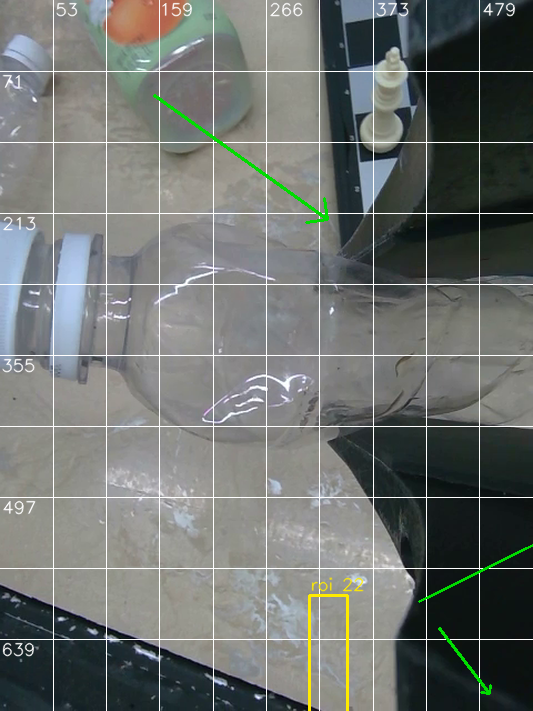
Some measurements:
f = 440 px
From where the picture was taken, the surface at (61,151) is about 331 millimeters away.
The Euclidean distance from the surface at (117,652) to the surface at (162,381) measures 250 millimeters.
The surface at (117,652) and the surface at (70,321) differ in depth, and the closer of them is the surface at (70,321).
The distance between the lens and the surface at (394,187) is 82 millimeters.
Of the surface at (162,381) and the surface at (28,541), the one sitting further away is the surface at (28,541).
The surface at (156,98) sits 256 millimeters from the camera.
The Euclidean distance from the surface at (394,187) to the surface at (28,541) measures 306 millimeters.
